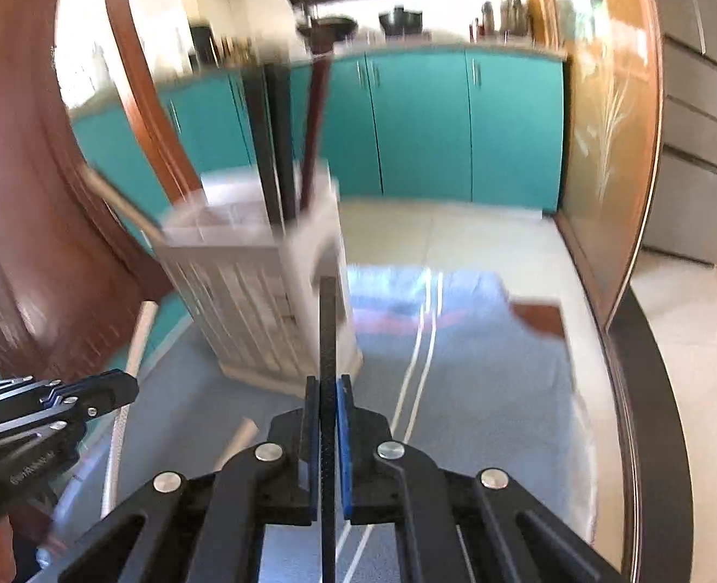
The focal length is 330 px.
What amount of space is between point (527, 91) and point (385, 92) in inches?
23.20

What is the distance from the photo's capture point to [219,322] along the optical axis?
23.5cm

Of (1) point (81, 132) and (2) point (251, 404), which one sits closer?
(2) point (251, 404)

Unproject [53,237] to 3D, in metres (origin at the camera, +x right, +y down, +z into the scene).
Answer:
(-0.251, -0.048, 0.187)

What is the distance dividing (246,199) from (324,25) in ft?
4.784

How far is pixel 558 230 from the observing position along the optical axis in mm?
1267

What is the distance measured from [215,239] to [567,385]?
0.264 meters

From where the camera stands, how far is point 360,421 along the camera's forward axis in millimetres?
92

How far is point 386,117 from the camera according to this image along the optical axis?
4.193 ft

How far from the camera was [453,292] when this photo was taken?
31.0cm

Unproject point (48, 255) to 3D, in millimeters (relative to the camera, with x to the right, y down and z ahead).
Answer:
(-252, -33, 183)

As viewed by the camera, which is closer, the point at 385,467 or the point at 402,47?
the point at 385,467

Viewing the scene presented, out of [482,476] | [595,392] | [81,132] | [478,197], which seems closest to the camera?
[482,476]

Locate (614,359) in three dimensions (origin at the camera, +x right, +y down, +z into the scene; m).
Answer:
(0.690, 0.171, 0.683)

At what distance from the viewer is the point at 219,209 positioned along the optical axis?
25.4 cm

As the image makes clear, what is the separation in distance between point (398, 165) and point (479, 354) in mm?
1315

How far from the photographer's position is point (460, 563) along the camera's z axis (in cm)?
4.1

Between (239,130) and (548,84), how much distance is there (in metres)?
1.227

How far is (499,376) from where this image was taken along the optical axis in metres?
0.226

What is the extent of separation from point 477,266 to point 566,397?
0.970 metres

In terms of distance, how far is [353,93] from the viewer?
1241 mm

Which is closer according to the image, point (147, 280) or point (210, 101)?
point (147, 280)

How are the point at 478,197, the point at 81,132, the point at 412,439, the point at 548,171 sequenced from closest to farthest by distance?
the point at 412,439 → the point at 81,132 → the point at 548,171 → the point at 478,197
